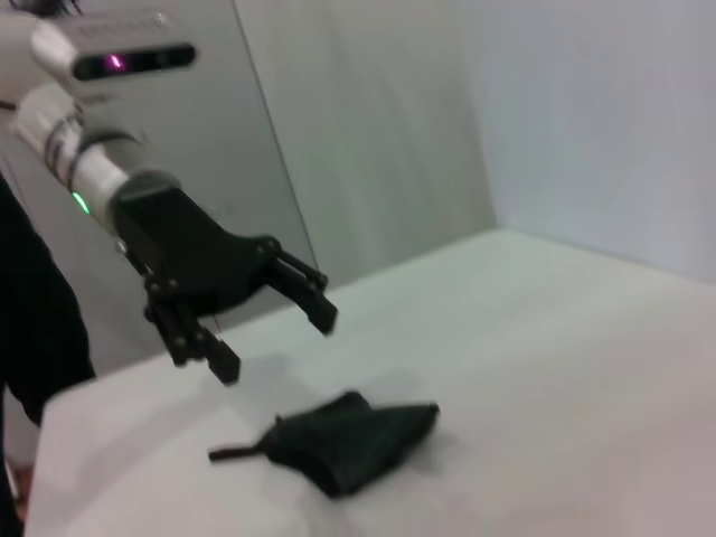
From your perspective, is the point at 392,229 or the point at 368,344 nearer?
the point at 368,344

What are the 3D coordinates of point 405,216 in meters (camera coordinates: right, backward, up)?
(0.087, -1.464, 0.118)

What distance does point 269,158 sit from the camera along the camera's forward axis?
6.682ft

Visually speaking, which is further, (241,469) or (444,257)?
(444,257)

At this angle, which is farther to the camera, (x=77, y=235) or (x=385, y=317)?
(x=77, y=235)

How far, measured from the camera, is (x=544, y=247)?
78.1 cm

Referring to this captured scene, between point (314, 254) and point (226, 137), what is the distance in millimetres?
453

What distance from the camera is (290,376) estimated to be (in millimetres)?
640

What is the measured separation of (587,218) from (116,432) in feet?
1.69

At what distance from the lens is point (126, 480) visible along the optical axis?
539 millimetres

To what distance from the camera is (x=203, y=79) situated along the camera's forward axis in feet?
6.31

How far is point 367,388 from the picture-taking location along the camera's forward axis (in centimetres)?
58.3

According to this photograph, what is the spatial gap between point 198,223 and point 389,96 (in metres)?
0.98

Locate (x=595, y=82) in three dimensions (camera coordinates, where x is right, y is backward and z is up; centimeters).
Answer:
(21.7, -64.3, 17.8)

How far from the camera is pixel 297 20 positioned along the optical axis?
1.62 m

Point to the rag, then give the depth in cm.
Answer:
[352,441], 46.4 cm

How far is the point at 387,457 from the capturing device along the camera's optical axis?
45.0 cm

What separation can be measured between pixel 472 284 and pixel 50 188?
1.44 m
